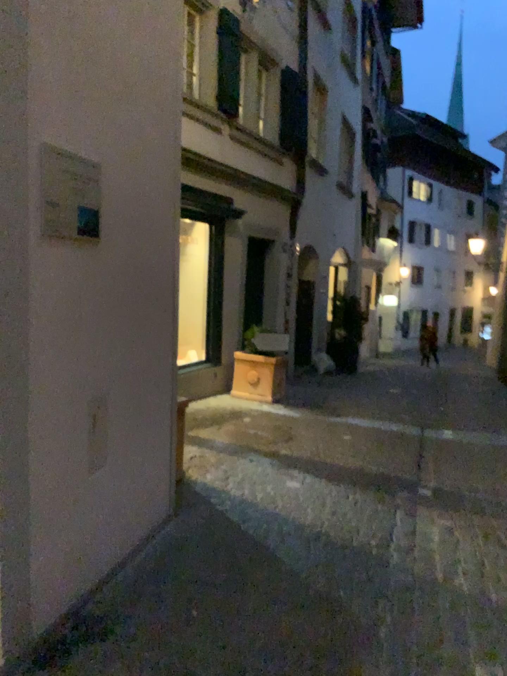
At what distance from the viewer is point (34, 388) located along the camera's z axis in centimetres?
186

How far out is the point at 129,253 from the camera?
2500mm

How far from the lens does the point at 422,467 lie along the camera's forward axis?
4.31 metres

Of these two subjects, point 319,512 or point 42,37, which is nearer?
point 42,37

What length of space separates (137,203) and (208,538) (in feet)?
5.52

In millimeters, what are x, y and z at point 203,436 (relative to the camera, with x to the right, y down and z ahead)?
(-409, 876, 4727)

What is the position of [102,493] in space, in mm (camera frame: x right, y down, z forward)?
(-621, 678, 2355)

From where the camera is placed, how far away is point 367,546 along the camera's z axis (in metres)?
2.93

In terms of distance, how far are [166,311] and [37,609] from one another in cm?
135

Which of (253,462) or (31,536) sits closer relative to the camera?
(31,536)

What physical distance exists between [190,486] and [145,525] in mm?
816

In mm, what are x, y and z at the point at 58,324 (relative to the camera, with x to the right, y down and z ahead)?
(-672, -20, 1960)

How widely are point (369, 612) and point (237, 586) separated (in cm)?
56

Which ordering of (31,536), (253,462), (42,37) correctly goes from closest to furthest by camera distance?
(42,37) < (31,536) < (253,462)

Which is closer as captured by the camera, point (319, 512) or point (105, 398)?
point (105, 398)

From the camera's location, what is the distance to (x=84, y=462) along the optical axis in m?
2.19

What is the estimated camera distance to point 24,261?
1748 mm

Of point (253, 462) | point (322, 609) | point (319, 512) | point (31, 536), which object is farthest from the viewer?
point (253, 462)

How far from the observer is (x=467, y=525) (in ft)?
10.8

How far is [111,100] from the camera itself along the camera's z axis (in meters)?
2.25

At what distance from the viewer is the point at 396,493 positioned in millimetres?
3758

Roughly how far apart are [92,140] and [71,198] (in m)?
0.28

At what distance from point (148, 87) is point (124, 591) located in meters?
2.17
